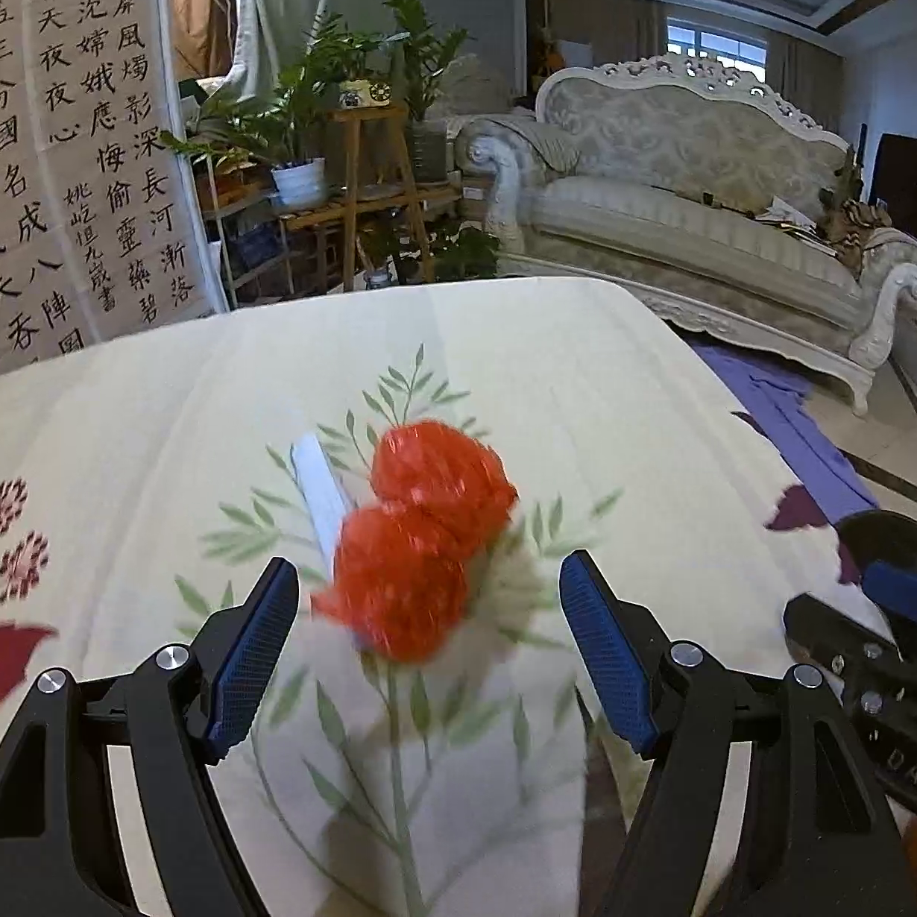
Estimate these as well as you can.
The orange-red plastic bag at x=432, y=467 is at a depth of 14 cm.
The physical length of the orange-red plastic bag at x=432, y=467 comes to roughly 5 cm.
